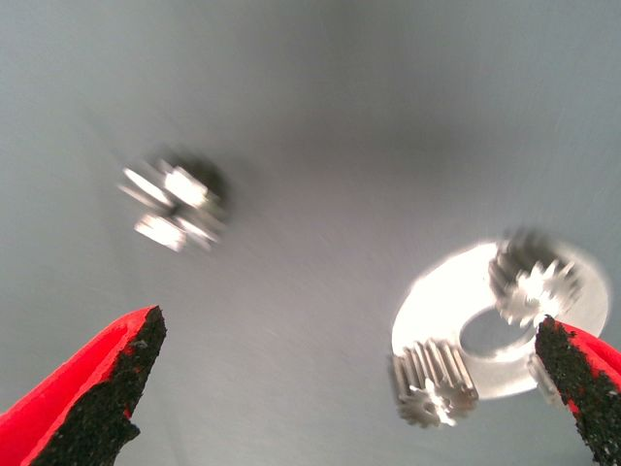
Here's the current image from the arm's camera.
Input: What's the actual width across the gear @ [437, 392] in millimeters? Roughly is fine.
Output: Approximately 47 millimetres.
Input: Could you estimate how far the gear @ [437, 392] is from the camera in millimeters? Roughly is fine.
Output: Approximately 233 millimetres.
